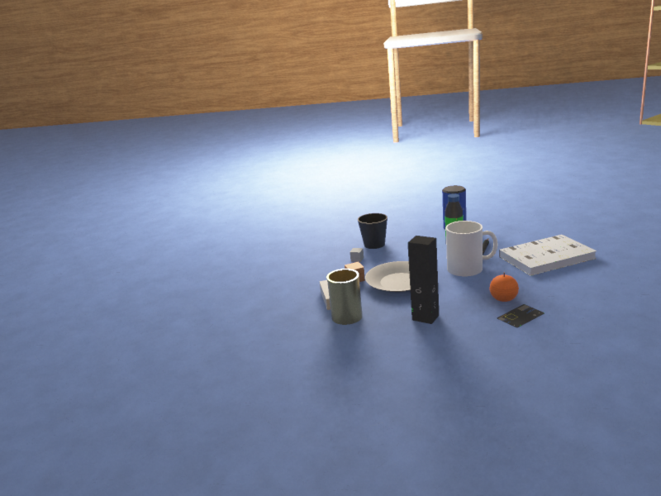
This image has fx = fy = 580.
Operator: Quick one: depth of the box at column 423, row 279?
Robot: 1174 millimetres
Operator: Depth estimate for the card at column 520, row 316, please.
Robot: 1198 millimetres
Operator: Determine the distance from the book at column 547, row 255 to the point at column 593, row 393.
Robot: 514 millimetres
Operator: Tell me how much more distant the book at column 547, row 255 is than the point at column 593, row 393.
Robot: 454 millimetres
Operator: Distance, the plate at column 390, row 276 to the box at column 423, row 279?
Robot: 257 millimetres
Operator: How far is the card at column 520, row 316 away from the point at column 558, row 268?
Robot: 254 millimetres
